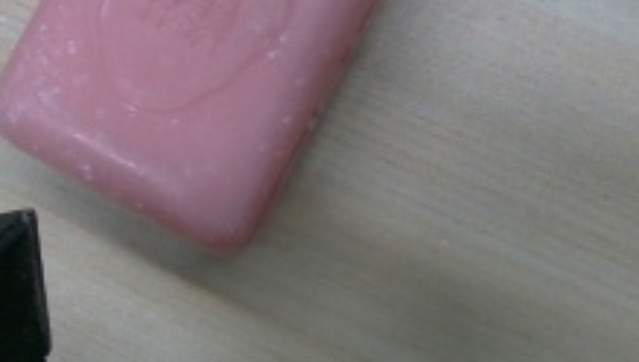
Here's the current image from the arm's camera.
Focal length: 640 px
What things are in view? A pink bar of soap on a pale surface, with a black gripper part at the left edge.
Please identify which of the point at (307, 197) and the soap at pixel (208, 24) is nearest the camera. the soap at pixel (208, 24)
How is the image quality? Soft and slightly blurry.
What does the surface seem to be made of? It looks like pale wood or a wood-grain laminate.
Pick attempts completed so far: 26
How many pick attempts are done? 26 pick attempts have been completed so far.
